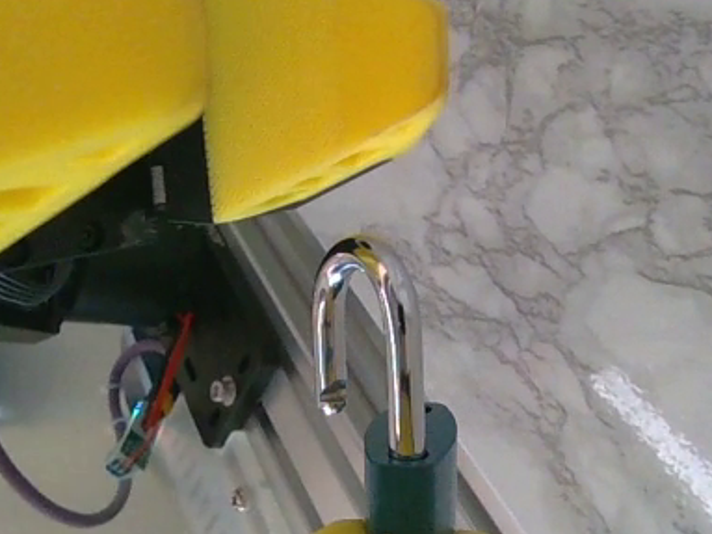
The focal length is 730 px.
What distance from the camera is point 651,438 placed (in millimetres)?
189

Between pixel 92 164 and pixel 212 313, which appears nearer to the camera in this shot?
pixel 92 164

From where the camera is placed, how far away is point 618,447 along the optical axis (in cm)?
19.6

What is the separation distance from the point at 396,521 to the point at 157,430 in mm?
332

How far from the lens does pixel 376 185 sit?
0.290 metres

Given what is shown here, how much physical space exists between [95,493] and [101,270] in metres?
0.199

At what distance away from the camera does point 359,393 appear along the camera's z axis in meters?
0.285

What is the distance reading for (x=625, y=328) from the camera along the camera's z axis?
19.9 cm

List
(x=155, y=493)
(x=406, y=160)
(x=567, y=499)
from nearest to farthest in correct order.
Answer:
1. (x=567, y=499)
2. (x=406, y=160)
3. (x=155, y=493)

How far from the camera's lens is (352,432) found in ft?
0.938

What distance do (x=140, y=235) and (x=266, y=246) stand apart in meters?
0.190

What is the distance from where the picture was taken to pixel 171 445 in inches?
15.70

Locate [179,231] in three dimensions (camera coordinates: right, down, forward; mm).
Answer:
(-89, -18, 375)

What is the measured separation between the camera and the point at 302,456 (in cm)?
30.9

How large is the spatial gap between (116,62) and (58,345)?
533 mm

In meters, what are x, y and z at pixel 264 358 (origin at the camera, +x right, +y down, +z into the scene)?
(-0.040, 0.040, 0.325)

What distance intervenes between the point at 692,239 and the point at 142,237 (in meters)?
0.137

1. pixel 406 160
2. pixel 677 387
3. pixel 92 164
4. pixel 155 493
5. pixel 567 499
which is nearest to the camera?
pixel 92 164

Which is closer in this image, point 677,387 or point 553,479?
point 677,387

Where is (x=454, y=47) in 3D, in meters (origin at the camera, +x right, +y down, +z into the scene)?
(0.036, -0.079, 0.264)

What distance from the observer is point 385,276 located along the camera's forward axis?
84 millimetres

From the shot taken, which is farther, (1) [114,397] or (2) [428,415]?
(1) [114,397]
